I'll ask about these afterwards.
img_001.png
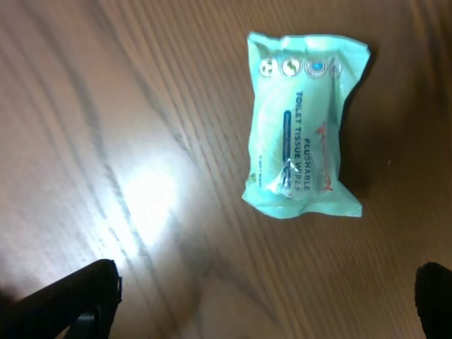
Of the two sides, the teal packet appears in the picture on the right.
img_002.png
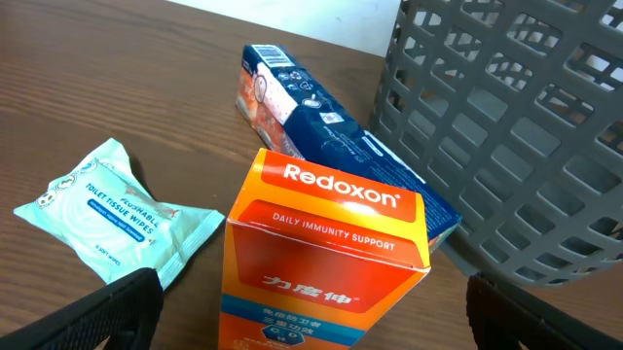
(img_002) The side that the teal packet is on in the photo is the left.
